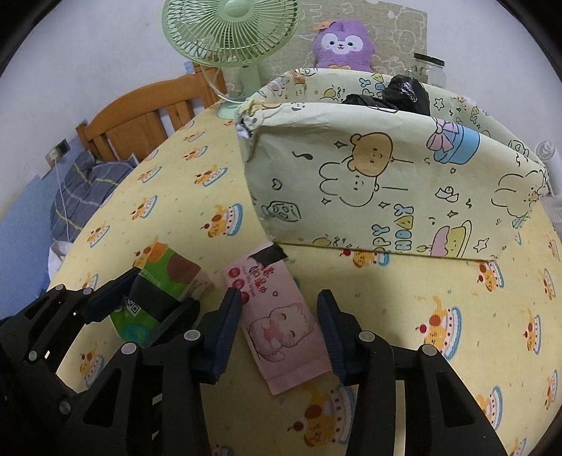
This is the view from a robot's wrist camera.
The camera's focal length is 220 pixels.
<question>How far is the paper-wrapped open box at <386, 189> from where the picture was taken?
[A] 0.094m
[B] 0.044m
[C] 0.020m
[D] 0.009m</question>
<answer>[A]</answer>
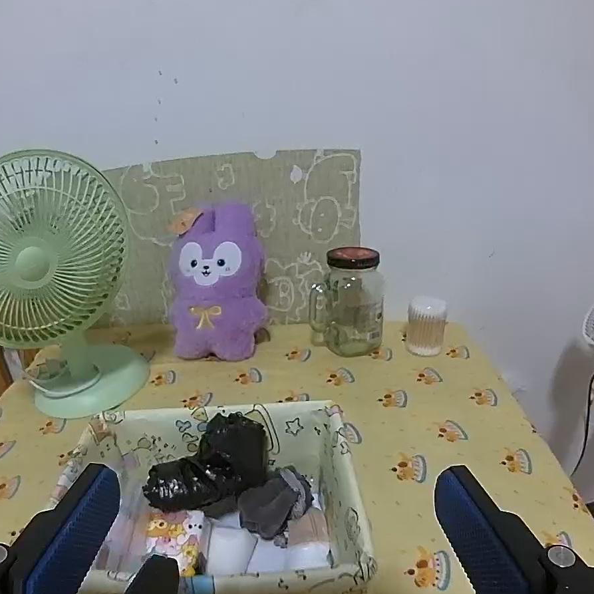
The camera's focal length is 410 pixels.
<question>How far is the purple plush at <212, 285> from where the picture was taken?
[A] 1.003m
[B] 0.538m</question>
<answer>[B]</answer>
